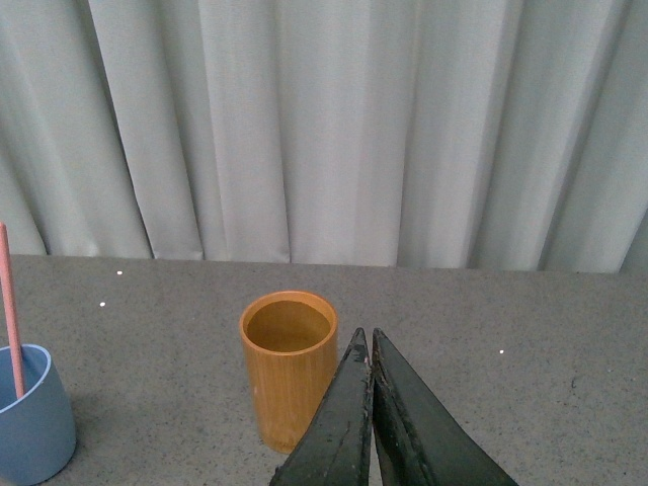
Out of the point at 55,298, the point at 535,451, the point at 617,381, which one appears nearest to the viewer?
the point at 535,451

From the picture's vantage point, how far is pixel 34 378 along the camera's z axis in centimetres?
35.5

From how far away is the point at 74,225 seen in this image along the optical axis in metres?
0.64

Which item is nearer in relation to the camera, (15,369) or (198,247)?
(15,369)

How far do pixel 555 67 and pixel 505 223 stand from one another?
0.23m

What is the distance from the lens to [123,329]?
1.673ft

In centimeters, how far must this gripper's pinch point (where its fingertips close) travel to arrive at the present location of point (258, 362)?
23.6

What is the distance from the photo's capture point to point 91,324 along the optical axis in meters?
0.52

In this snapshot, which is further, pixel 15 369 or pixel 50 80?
pixel 50 80

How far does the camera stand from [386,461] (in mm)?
79

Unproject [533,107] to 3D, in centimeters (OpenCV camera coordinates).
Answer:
(28.4, -19.1, 54.5)

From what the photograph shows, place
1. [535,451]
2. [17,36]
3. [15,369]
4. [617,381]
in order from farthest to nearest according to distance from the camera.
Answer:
[17,36], [617,381], [535,451], [15,369]

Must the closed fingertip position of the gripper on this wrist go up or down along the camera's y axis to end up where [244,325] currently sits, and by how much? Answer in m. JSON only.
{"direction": "down", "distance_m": 0.042}

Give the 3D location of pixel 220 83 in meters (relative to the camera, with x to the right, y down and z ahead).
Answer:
(-0.128, -0.201, 0.491)

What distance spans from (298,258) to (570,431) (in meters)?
0.42

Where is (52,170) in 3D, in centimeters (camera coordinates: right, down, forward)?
(-40.5, -11.5, 59.5)

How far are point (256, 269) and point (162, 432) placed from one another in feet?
0.92

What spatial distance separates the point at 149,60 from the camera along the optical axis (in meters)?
0.49

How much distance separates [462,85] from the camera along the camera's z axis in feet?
1.69

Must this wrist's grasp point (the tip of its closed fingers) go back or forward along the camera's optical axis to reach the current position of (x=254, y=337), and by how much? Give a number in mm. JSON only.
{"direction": "forward", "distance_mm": 254}

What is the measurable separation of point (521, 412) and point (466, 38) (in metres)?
0.43

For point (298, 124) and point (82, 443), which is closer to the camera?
point (82, 443)

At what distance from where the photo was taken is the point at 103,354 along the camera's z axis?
474 millimetres

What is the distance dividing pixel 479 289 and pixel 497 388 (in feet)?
0.60

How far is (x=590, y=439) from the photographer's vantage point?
38.0cm

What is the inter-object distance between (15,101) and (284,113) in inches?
14.65

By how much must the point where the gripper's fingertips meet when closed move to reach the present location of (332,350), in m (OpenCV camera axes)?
(-0.001, 0.062, 0.232)
